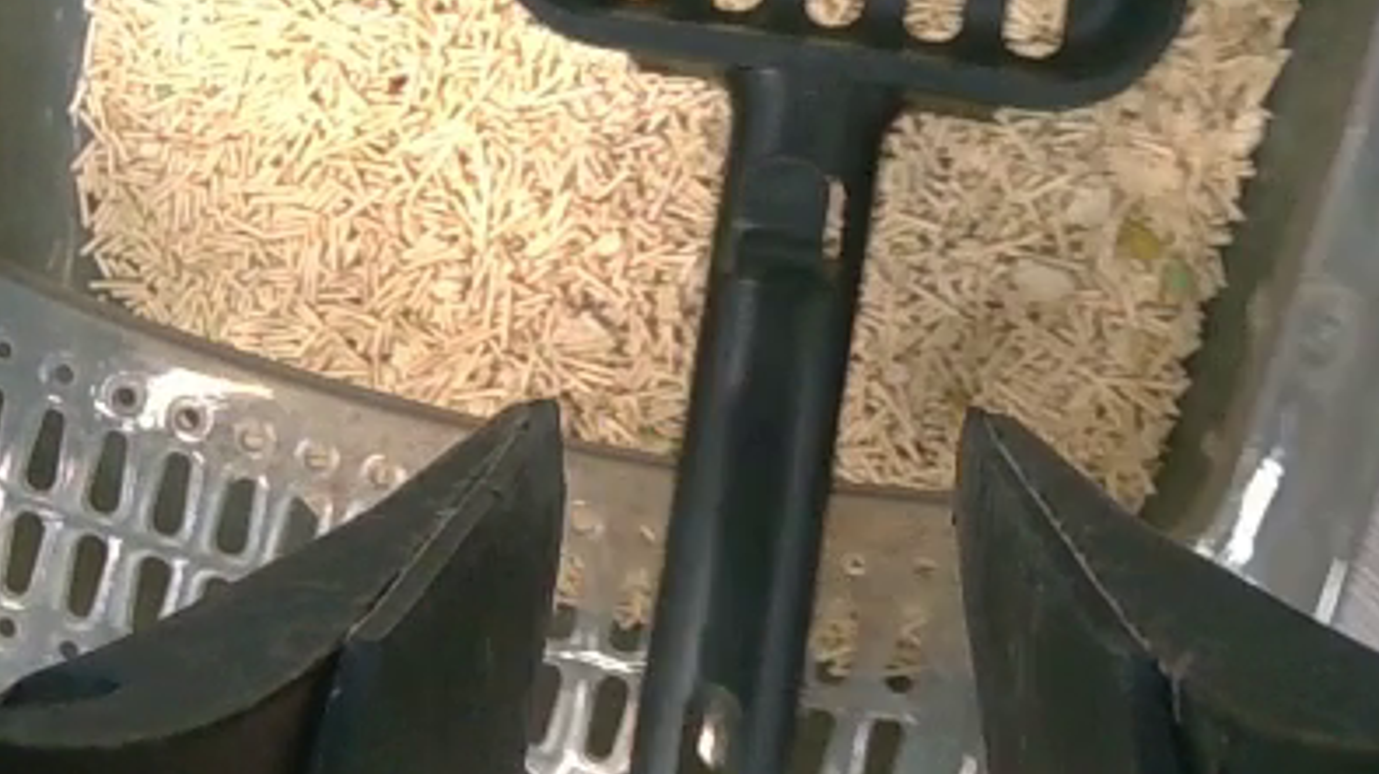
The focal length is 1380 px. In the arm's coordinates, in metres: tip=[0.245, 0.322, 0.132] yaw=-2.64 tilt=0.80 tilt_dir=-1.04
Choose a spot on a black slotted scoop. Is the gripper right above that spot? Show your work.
Black slotted scoop: pixel (820, 85)
Spot straight below the gripper: (770, 385)
Gap right in the image ≈ 0.007 m
Gap up in the image ≈ 0.040 m
Image right, in the arm's axes = (cos(yaw), sin(yaw)) = (cos(-2.64), sin(-2.64)) = (-0.877, -0.481)
Image up, in the arm's axes = (-sin(yaw), cos(yaw)) = (0.481, -0.877)
Move = gap right × image right + gap up × image up = 0.007 × (-0.877, -0.481) + 0.040 × (0.481, -0.877) = (0.013, -0.038) m
New position = tip + move = (0.245, 0.322) + (0.013, -0.038) = (0.258, 0.284) m
Length of the move = √(0.013² + (-0.038)²) = 0.040 m
Lined up (within 0.02 m)? 0.040 ≥ 0.02, so no
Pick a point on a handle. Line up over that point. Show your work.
Handle: pixel (729, 642)
Spot straight below the gripper: (770, 385)
Gap right in the image ≈ -0.006 m
Gap up in the image ≈ -0.036 m
Image right, in the arm's axes = (cos(yaw), sin(yaw)) = (cos(-2.64), sin(-2.64)) = (-0.877, -0.481)
Image up, in the arm's axes = (-sin(yaw), cos(yaw)) = (0.481, -0.877)
Move = gap right × image right + gap up × image up = -0.006 × (-0.877, -0.481) + (-0.036) × (0.481, -0.877) = (-0.012, 0.034) m
New position = tip + move = (0.245, 0.322) + (-0.012, 0.034) = (0.233, 0.356) m
Length of the move = √((-0.012)² + 0.034²) = 0.036 m
Lined up already (within 0.02 m)? 0.036 ≥ 0.02, so no
